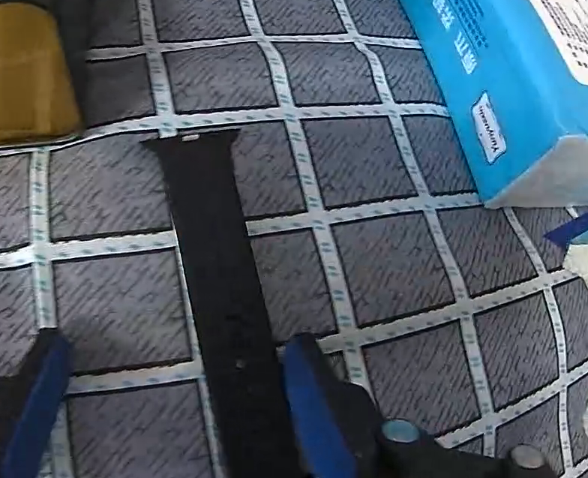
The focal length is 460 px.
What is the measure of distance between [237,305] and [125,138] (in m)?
0.064

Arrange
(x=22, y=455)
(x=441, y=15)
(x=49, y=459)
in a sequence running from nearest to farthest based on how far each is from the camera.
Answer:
(x=22, y=455) < (x=49, y=459) < (x=441, y=15)

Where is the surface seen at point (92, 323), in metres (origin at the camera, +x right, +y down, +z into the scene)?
(-0.054, 0.024, 0.116)

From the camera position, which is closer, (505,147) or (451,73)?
(505,147)

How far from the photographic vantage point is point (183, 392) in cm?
11.6

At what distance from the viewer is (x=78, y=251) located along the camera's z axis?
0.122 metres

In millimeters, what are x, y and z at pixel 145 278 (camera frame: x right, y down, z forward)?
(-42, 11, 125)

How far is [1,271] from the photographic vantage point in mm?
113

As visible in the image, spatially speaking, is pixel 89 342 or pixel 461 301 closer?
pixel 89 342

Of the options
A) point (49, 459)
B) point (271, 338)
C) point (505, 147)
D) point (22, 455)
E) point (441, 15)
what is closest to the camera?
point (22, 455)

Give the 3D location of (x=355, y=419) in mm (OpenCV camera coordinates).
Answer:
(13, 35, 86)

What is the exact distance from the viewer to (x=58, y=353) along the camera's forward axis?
9.8 cm

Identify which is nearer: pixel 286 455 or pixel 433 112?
pixel 286 455

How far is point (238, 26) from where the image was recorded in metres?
0.170

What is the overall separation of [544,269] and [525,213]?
0.079ft

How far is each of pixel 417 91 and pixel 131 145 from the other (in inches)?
4.61

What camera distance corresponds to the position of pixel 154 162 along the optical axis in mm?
138

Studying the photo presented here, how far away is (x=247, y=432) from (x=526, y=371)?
103mm

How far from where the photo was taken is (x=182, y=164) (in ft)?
0.462

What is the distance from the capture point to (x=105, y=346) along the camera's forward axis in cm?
11.4

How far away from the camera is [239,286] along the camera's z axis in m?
0.132

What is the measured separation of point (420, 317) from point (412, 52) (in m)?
0.118

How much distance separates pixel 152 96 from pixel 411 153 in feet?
0.315
